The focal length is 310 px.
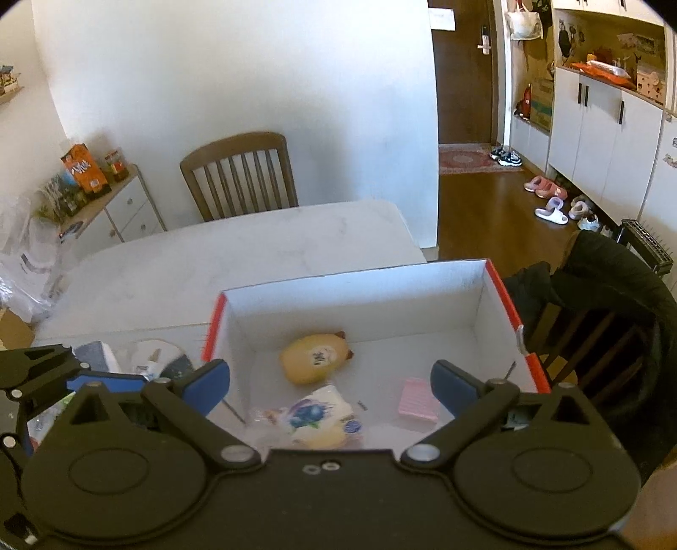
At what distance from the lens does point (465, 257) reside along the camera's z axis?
1.555 m

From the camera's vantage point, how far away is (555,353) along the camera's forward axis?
0.560 m

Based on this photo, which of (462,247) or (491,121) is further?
(491,121)

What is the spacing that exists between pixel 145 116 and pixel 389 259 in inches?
47.62

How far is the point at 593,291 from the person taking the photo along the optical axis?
1.348ft

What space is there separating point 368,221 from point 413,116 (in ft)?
2.586

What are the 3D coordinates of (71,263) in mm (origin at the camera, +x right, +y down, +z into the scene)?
(-719, -73, 641)

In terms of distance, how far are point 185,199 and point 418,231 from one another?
1.103m

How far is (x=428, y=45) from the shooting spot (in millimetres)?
857

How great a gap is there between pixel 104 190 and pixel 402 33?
1.312m

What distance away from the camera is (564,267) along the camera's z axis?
0.485 metres

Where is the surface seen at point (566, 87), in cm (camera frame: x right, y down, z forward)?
(156.0, -135.2, 132.5)

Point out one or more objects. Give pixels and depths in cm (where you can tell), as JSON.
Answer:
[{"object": "bun", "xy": [317, 417], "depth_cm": 27.1}, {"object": "box", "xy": [499, 296], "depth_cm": 26.0}, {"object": "plush toy", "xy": [315, 358], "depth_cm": 31.5}, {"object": "wooden chair", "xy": [241, 178], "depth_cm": 123.8}, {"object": "dark jacket", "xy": [614, 288]}]

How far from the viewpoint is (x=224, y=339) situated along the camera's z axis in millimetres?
304

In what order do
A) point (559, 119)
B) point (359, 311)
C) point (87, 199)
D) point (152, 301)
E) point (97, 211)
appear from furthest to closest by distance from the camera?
1. point (559, 119)
2. point (87, 199)
3. point (97, 211)
4. point (152, 301)
5. point (359, 311)

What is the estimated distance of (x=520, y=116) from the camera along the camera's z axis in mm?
2051

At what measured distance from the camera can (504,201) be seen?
1.891 metres

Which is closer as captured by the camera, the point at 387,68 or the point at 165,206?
the point at 387,68
